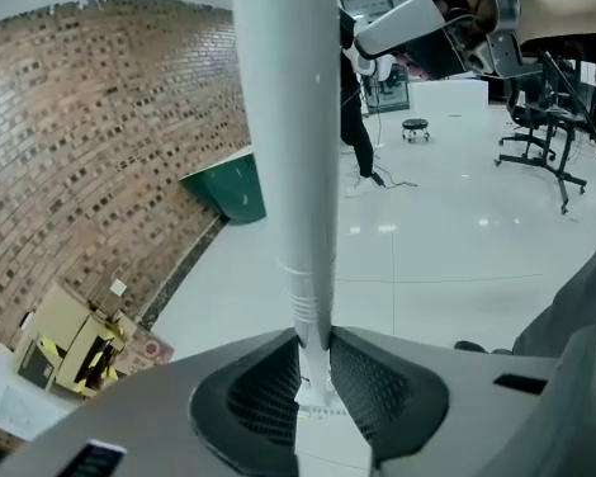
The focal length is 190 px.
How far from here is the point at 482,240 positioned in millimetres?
796

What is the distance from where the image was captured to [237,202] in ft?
5.031

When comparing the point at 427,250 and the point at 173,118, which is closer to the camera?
the point at 427,250

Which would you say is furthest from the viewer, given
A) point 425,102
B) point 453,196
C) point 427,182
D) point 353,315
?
point 425,102

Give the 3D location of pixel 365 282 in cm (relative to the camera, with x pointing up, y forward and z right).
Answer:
(-23.0, 94.1, 34.7)

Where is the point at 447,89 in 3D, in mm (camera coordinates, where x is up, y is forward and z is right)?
(2660, 2247, 2628)

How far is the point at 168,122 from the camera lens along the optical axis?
1329mm

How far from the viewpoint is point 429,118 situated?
8.246ft

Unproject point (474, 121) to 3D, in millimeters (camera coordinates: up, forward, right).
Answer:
(1800, 1931, 2717)

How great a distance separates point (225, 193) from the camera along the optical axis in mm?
1416

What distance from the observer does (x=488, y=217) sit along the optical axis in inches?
34.01

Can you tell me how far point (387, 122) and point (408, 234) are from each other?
292.3cm

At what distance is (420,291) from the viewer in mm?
787

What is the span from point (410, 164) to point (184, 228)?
7.192 feet

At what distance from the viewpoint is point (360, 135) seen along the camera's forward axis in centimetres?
126.6

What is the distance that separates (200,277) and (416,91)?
4.523m

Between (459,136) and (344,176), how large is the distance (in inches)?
65.54

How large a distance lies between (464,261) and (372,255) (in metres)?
0.504

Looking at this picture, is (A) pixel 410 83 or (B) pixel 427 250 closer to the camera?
(B) pixel 427 250

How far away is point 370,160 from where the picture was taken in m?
1.400

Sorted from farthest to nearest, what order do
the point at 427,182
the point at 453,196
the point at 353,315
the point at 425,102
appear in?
the point at 425,102 → the point at 427,182 → the point at 453,196 → the point at 353,315

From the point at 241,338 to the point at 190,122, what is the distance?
1.867 m
